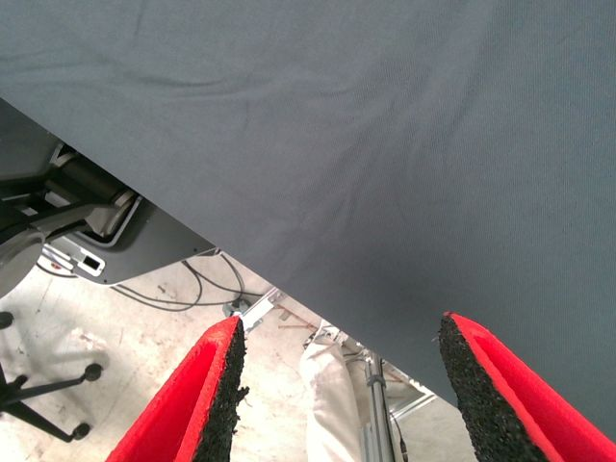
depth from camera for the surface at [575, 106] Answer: 21.8 centimetres
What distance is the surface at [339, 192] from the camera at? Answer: 24.9 centimetres
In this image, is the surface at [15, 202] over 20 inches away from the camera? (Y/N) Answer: Y
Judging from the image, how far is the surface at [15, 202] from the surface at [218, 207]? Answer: 65.2 centimetres
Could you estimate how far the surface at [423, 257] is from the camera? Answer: 26.5 centimetres
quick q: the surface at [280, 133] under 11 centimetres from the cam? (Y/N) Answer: N
